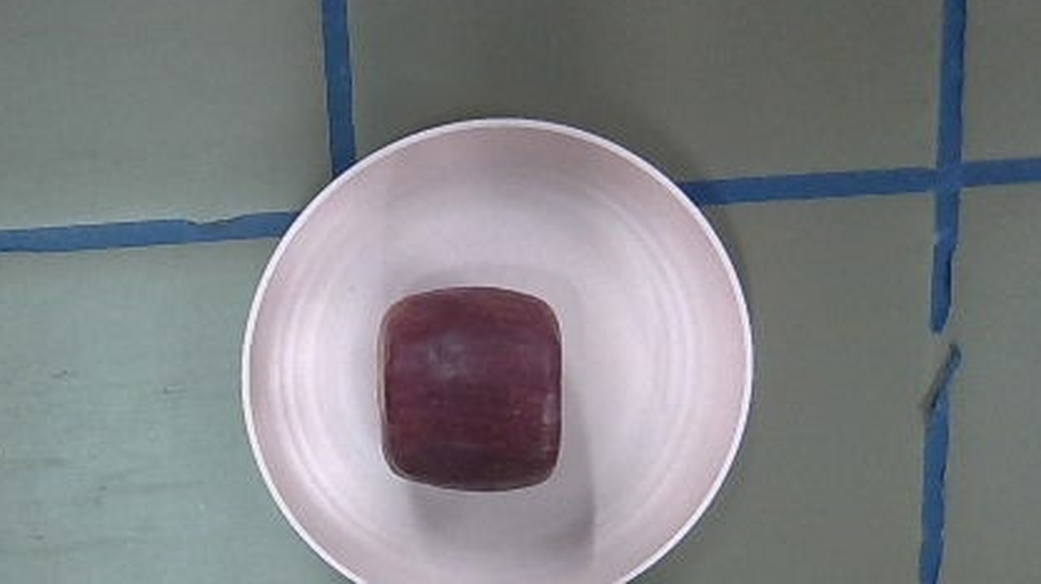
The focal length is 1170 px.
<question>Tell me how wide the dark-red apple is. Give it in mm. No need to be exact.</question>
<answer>Best guess: 61 mm.</answer>
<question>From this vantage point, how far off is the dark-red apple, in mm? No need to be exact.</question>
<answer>Approximately 395 mm.</answer>
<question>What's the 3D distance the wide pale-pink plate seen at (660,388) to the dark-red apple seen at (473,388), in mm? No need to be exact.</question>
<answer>Around 111 mm.</answer>
